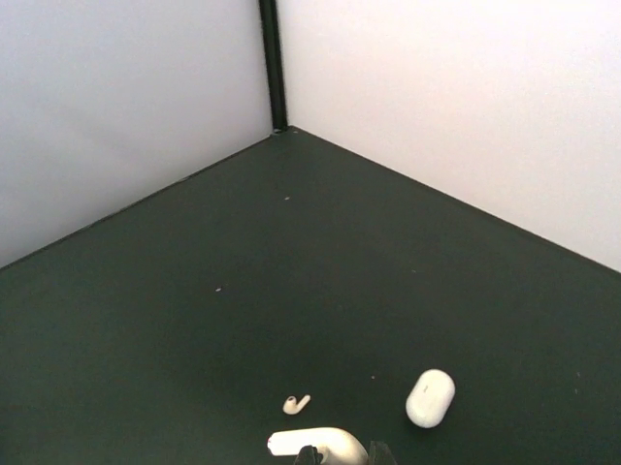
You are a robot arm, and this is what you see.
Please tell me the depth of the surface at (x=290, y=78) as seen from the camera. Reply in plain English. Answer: Its depth is about 0.904 metres.
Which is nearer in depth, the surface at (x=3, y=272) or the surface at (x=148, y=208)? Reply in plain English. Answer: I'd say the surface at (x=3, y=272).
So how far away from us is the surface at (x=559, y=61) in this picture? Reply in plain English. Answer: 0.512 metres, roughly.
